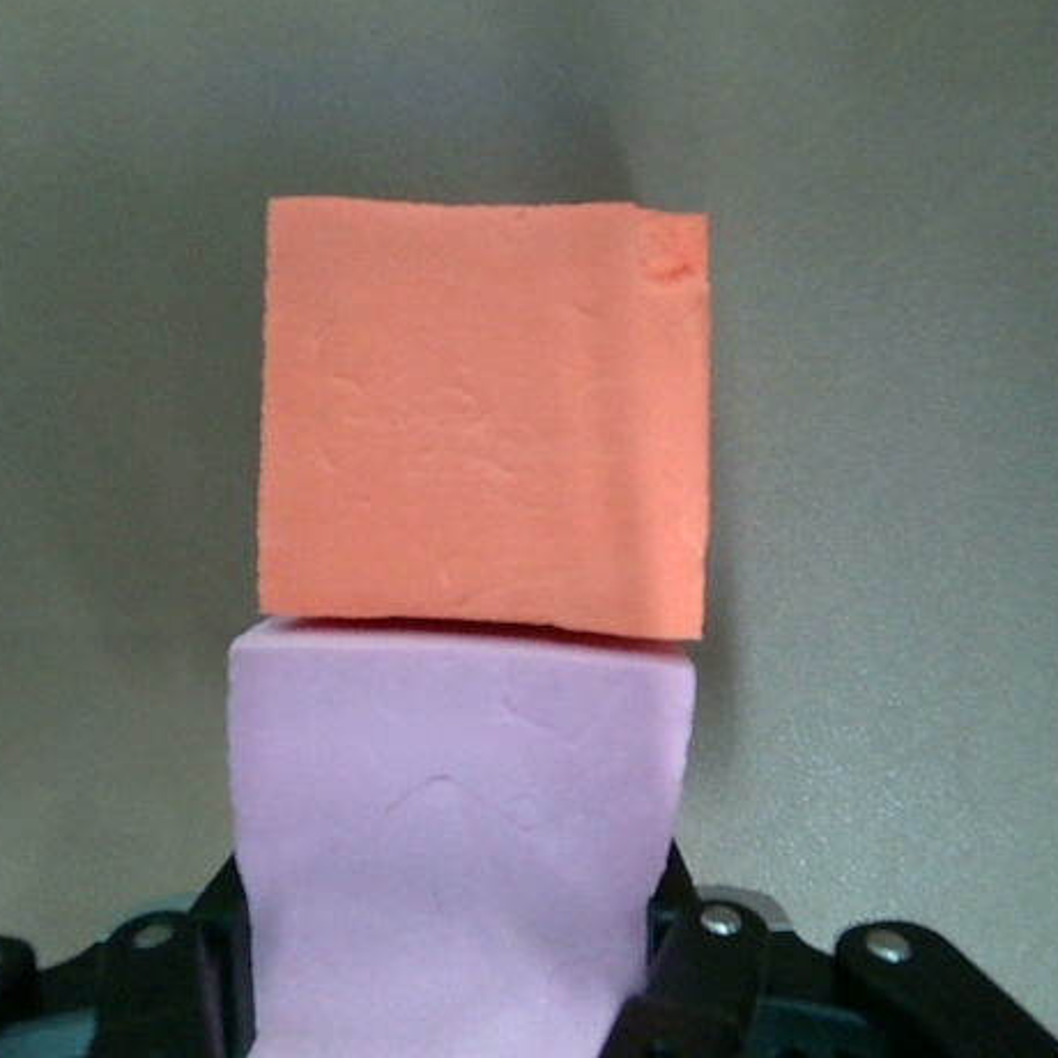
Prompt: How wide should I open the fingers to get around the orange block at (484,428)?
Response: About 59 millimeters.

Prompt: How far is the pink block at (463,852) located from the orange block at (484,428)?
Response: About 54 millimeters.

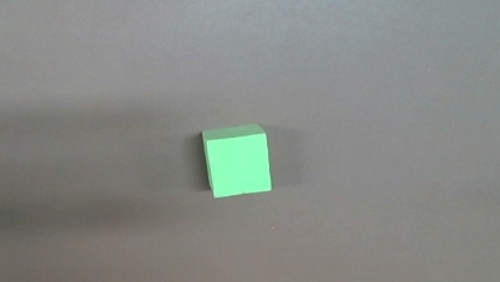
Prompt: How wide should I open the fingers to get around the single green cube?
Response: About 61 millimeters.

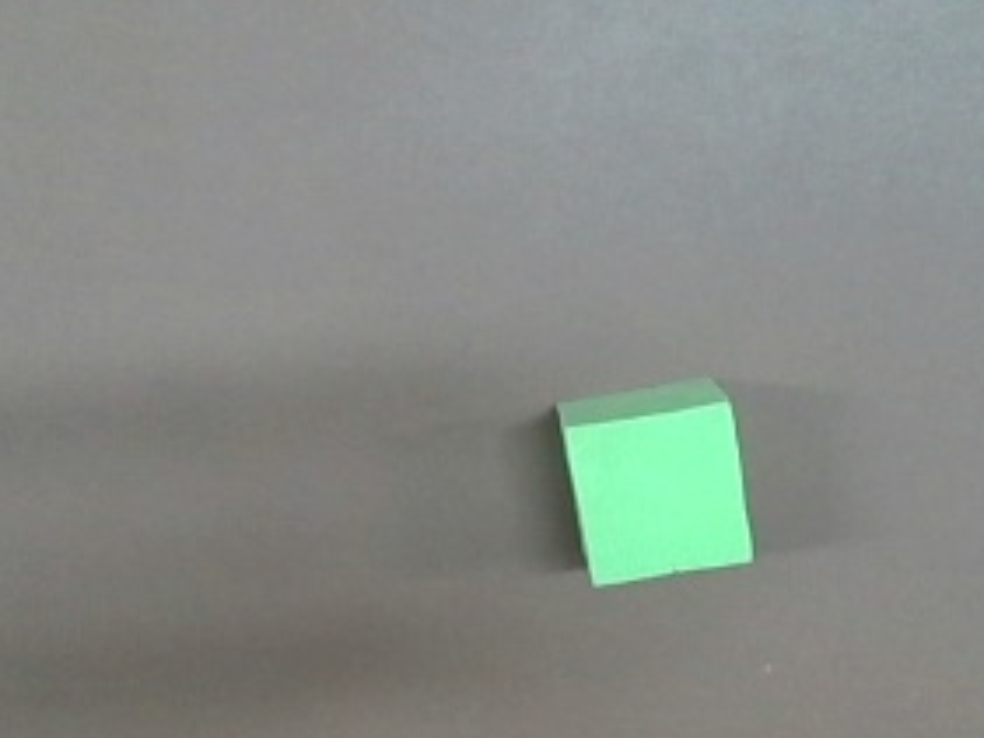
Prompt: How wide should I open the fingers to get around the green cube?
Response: About 61 millimeters.

